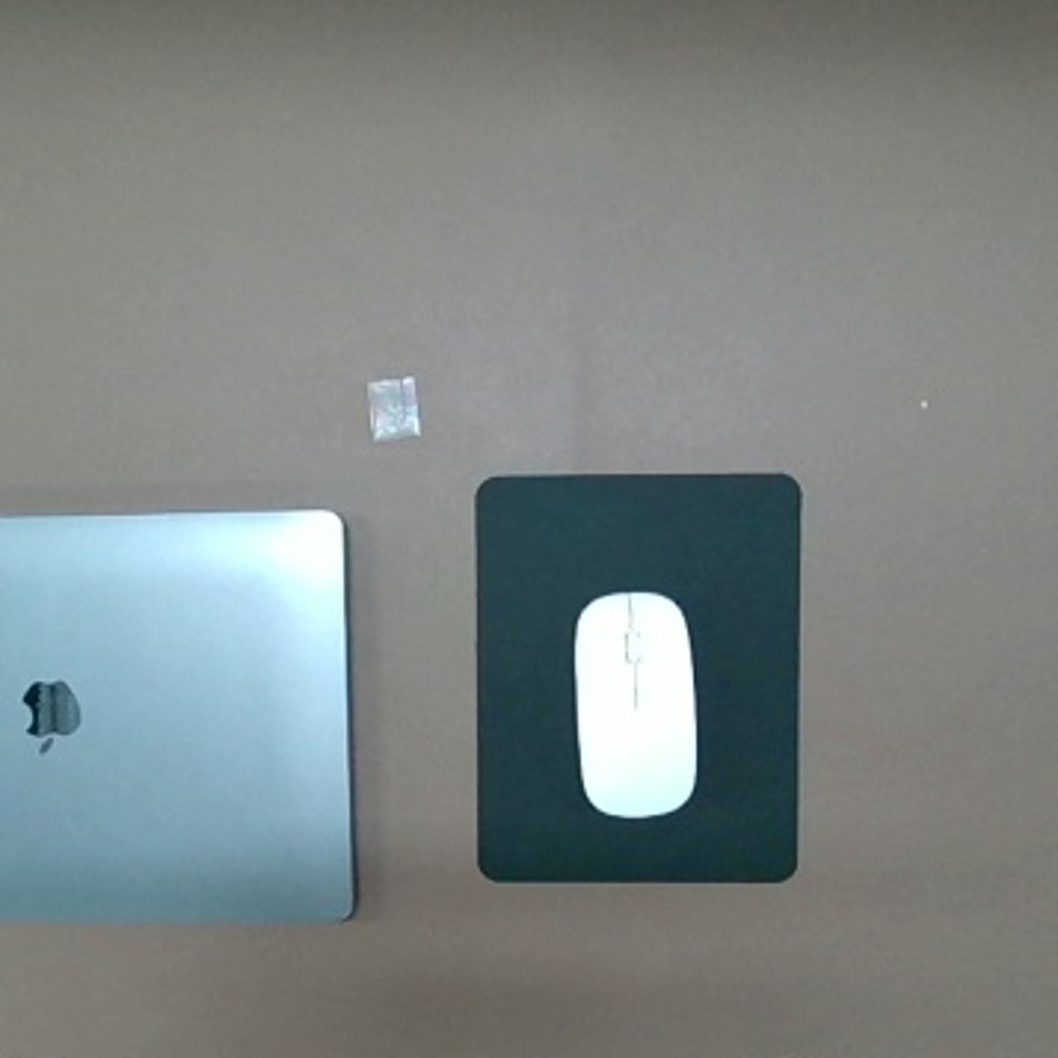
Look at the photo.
Comparing the white mouse at (635, 691) and the silver laptop at (48, 718), the physically smaller object is the white mouse.
The white mouse at (635, 691) is placed, relative to the silver laptop at (48, 718), to the right in this shot.
